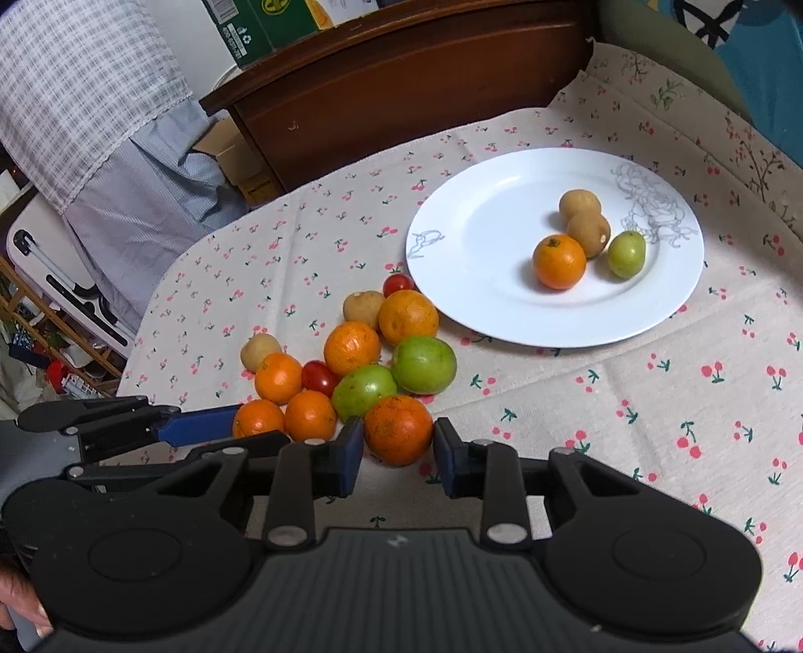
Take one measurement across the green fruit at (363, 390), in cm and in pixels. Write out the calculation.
Physical size ≈ 3.5 cm
Edge pixels: (333, 407), (392, 375)
Size in pixels = √((392 - 333)² + (407 - 375)²) = 67 px
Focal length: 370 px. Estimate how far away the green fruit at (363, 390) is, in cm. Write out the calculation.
Distance from the camera = focal length × physical size / size in pixels = 370 × 3.5 / 67 = 19.3 cm
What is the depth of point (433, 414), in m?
0.186
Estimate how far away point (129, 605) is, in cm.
3.2
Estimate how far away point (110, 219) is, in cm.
50.8
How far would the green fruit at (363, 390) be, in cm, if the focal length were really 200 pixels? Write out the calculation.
Distance from the camera = focal length × physical size / size in pixels = 200 × 3.5 / 67 = 10.4 cm
